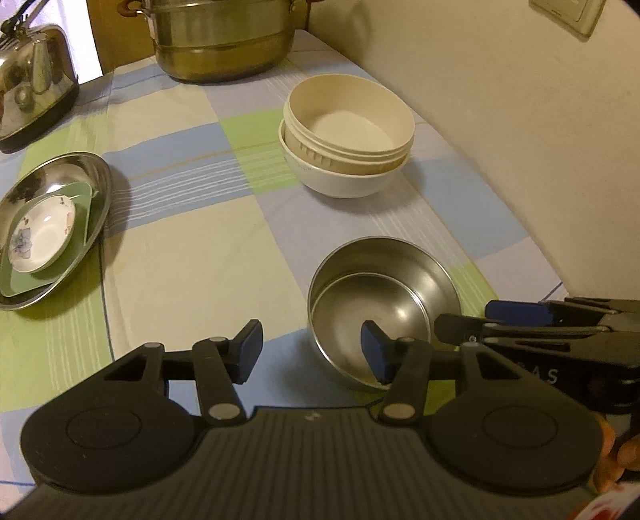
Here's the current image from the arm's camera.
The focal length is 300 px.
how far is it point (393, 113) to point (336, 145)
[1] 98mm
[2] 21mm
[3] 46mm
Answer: [1] 98mm
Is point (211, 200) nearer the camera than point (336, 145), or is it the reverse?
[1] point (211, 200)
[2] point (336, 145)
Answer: [2] point (336, 145)
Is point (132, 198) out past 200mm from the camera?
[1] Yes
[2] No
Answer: [1] Yes
